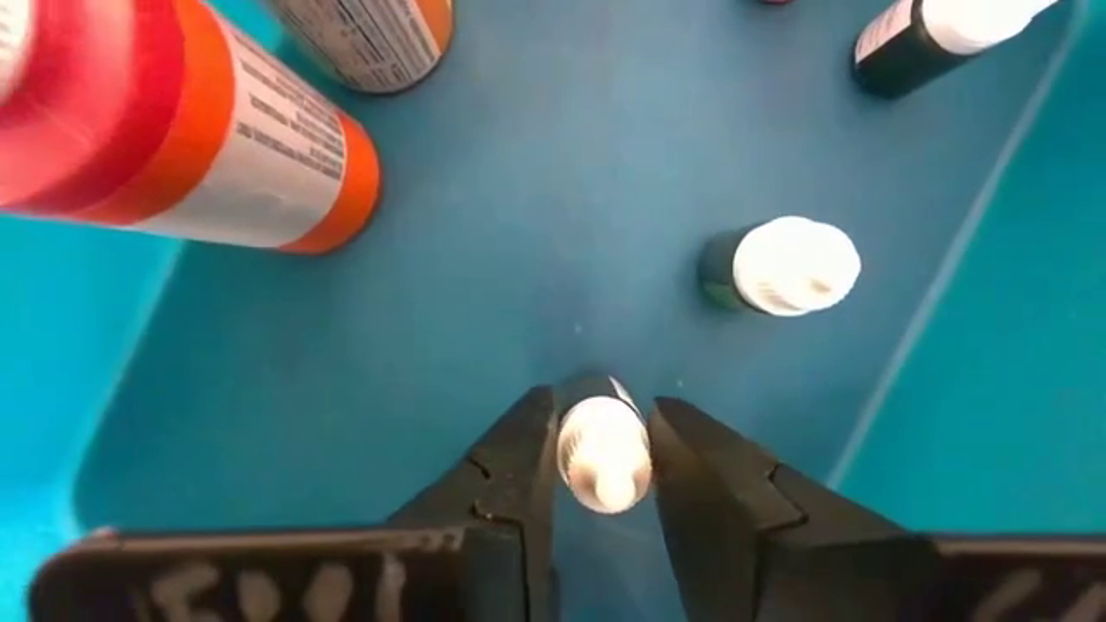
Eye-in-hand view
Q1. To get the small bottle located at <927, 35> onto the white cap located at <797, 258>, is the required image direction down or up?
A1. down

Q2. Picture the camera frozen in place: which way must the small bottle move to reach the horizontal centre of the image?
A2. left

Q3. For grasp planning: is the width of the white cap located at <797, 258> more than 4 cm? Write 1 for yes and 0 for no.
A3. 0

